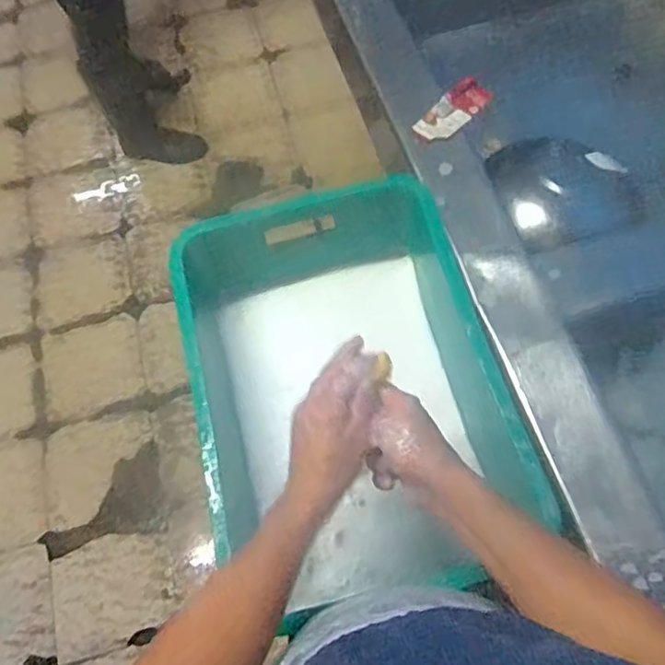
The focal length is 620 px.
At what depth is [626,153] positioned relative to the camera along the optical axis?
152.1 centimetres

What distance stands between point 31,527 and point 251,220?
1188 mm

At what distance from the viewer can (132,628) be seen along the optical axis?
1502 mm

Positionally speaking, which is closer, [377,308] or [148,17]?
[377,308]

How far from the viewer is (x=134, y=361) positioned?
72.75 inches

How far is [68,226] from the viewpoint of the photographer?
209.6 cm

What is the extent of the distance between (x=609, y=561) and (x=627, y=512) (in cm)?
6.6

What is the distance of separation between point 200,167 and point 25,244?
644 millimetres

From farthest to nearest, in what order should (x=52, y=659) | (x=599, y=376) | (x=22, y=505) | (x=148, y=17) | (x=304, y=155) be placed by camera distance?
(x=148, y=17), (x=304, y=155), (x=22, y=505), (x=52, y=659), (x=599, y=376)

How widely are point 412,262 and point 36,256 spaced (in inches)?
61.72

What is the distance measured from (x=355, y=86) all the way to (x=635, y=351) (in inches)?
26.23

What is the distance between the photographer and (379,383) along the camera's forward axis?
616 mm

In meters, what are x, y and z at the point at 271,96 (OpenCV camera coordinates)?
(-0.226, -0.870, 2.296)

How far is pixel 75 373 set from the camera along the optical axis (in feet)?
6.119

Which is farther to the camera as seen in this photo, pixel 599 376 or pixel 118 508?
pixel 118 508

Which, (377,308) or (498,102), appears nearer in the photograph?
(377,308)

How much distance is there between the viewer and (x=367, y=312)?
102.2 cm

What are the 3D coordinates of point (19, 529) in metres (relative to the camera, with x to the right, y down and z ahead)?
(-0.827, 0.520, 1.650)

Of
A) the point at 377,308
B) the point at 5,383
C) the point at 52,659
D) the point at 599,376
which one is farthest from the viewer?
the point at 5,383

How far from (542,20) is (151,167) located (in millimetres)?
1328

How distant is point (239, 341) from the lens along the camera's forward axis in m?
0.975

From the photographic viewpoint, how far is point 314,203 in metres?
0.962

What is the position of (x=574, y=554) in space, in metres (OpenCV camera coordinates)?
(0.201, 0.185, 0.518)
